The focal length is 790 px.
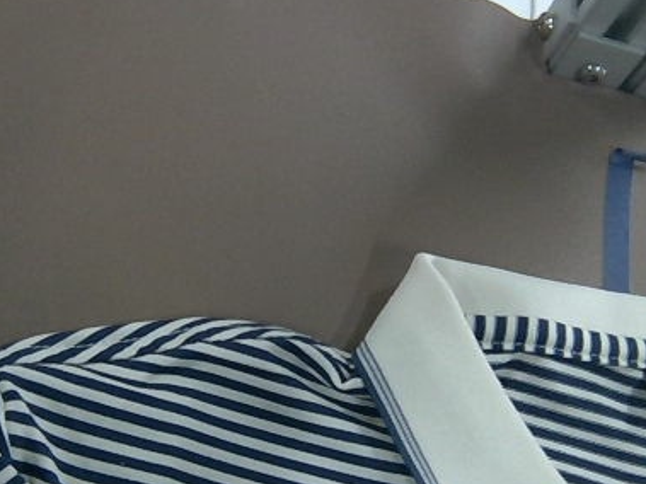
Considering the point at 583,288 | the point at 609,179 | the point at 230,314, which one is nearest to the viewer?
the point at 230,314

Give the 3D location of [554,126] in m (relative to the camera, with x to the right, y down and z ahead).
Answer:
(0.089, -0.044, 0.316)

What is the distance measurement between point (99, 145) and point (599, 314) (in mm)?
178

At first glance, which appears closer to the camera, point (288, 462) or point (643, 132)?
point (288, 462)

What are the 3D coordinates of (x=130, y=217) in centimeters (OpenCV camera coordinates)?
(-6.3, -0.8, 25.7)

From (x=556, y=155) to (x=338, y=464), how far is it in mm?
151

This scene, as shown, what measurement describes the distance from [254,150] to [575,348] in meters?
0.126

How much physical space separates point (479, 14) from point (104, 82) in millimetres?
156

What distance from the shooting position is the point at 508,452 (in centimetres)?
23.9

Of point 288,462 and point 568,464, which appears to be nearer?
point 288,462

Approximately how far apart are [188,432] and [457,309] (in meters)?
0.091

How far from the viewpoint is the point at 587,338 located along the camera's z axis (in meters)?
0.264

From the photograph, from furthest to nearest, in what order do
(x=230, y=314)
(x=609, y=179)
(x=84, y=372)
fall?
(x=609, y=179)
(x=230, y=314)
(x=84, y=372)

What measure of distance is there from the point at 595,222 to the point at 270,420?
0.146m

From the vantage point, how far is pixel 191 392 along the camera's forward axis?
23.0 centimetres

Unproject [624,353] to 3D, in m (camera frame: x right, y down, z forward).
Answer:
(0.099, 0.037, 0.266)

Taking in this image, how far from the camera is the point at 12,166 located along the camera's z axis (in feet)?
0.841

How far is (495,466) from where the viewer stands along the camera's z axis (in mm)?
236

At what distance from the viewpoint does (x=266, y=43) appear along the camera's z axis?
306 millimetres

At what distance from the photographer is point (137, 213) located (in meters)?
0.258

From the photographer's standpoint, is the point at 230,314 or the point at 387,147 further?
the point at 387,147

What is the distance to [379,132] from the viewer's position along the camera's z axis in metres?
0.297

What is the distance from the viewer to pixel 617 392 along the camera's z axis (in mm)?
264
